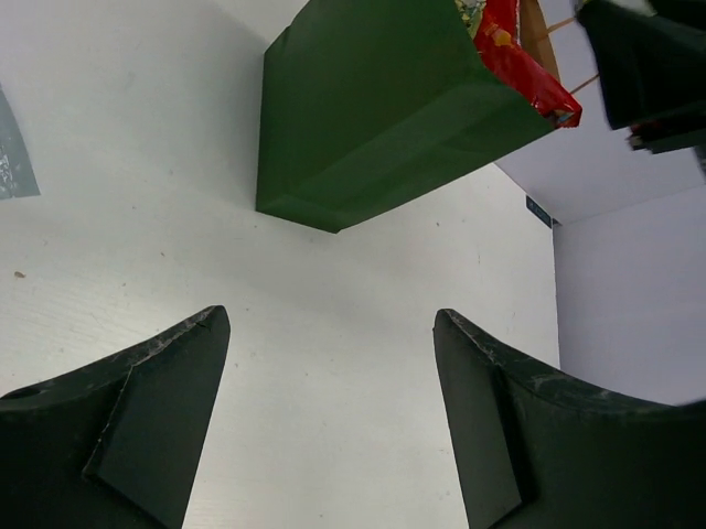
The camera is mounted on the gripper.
- the bag at (x=375, y=110) left-right relation to gripper: right
- depth of the bag at (x=375, y=110): 34cm
